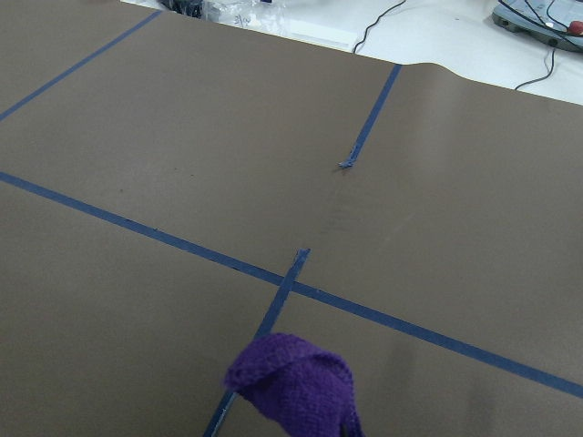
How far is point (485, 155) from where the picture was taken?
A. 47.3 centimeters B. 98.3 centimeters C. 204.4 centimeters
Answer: A
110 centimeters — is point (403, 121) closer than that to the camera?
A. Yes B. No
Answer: A
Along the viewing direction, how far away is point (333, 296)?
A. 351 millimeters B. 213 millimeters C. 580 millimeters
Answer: A
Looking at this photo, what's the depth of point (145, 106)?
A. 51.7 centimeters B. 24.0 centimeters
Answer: A
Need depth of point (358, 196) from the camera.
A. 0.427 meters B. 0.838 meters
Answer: A
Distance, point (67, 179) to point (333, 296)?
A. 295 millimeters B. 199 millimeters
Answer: A
